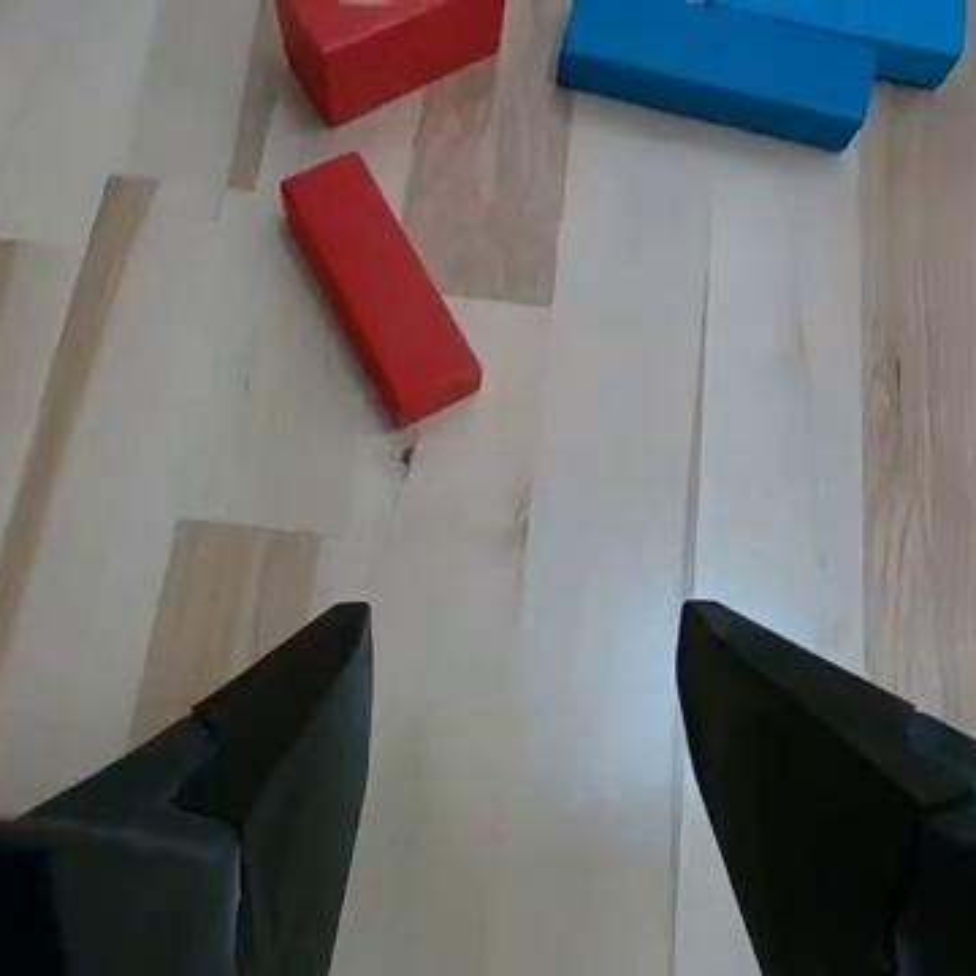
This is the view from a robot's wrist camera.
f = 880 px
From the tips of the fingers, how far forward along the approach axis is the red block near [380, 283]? Along the tool axis, the red block near [380, 283] sits beyond the tool tip by 139mm.
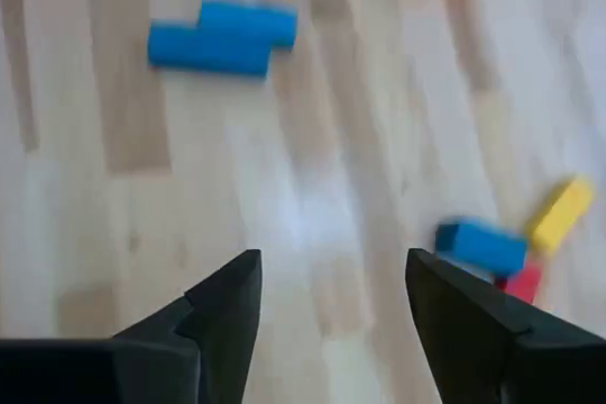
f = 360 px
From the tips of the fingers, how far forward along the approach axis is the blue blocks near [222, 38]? Along the tool axis, the blue blocks near [222, 38] sits beyond the tool tip by 212mm.
